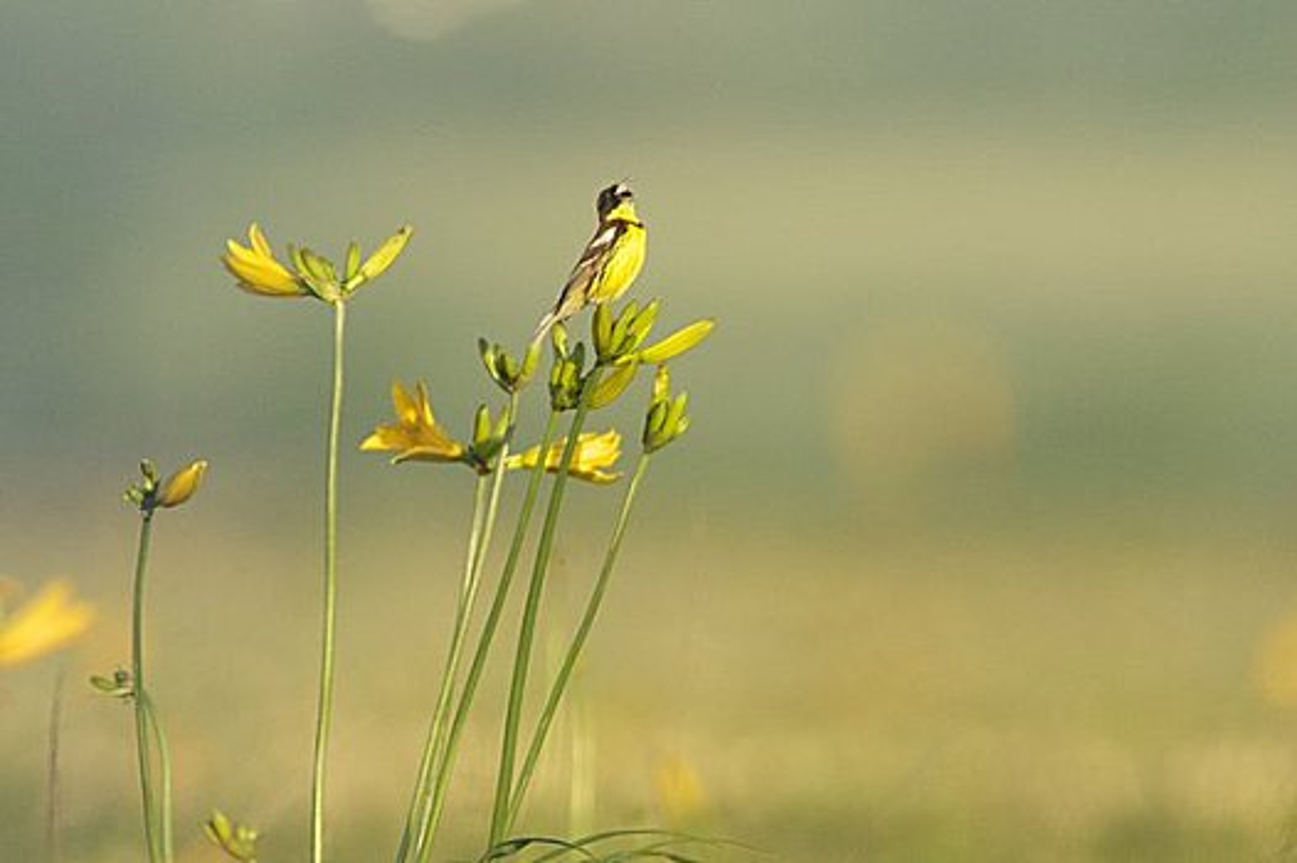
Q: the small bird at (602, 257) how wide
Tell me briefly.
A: Close to 0.05 m.
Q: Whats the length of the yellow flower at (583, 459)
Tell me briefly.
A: I'd say 0.09 m.
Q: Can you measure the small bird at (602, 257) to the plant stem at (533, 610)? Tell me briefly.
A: It comes to 0.30 m.
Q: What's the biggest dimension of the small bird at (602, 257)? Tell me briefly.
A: Roughly 0.14 m.
